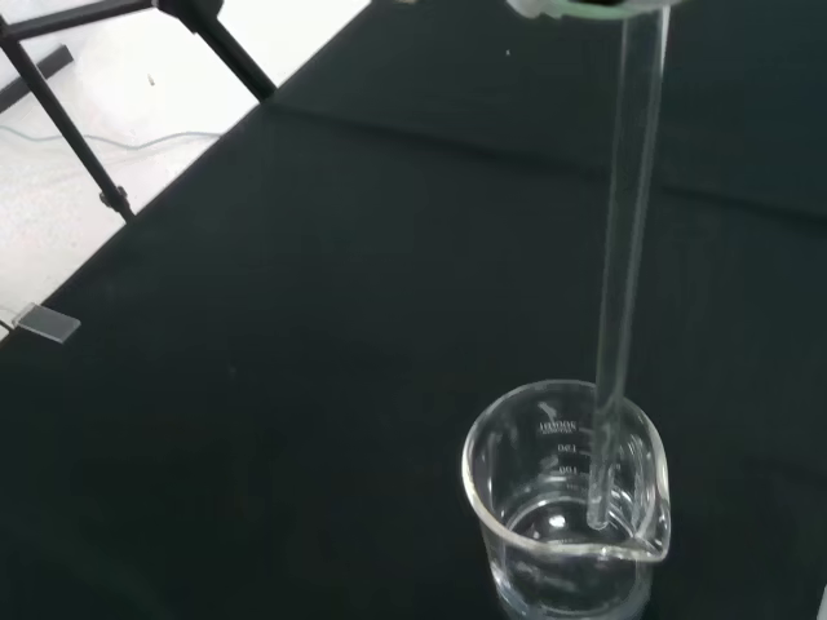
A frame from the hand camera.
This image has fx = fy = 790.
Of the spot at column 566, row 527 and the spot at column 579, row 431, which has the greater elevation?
The spot at column 579, row 431.
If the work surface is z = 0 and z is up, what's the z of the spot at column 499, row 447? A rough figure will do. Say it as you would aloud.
Three inches.
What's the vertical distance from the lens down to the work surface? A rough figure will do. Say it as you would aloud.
Thirteen inches.
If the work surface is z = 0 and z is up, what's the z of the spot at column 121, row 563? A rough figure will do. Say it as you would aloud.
Zero inches.
